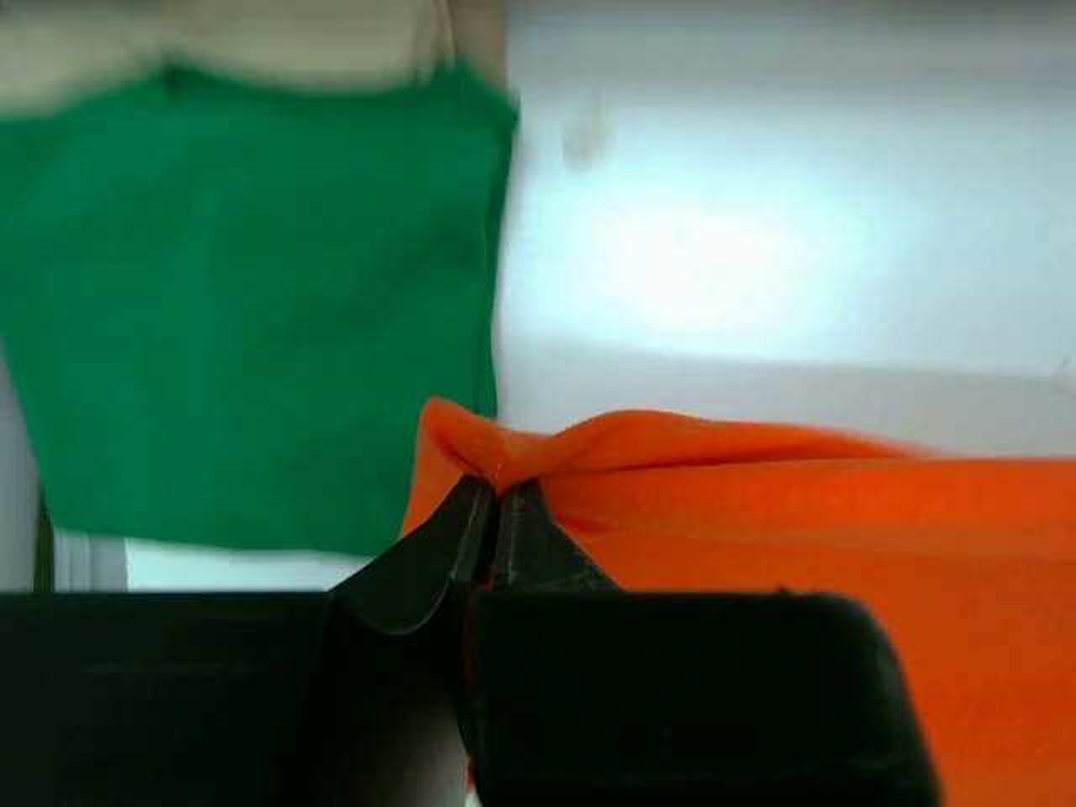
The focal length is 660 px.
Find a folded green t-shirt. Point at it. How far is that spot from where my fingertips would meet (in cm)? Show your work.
Where the fingertips would meet: at (501, 484), depth ~ 14.9 cm
Folded green t-shirt: at (254, 305), depth ~ 31.1 cm
Forward = object depth - fingertip depth = 31.1 - 14.9 = 16.2 cm
Right of the fingertips ~ -12.3 cm
Down from the fingertips ~ -6.6 cm
Total distance = sqrt(forward**2 + right**2 + down**2) = sqrt(16.2**2 + (-12.3)**2 + (-6.6)**2) = 21.4 cm
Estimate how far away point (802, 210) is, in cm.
33.4
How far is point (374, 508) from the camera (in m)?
0.326
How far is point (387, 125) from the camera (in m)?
0.299
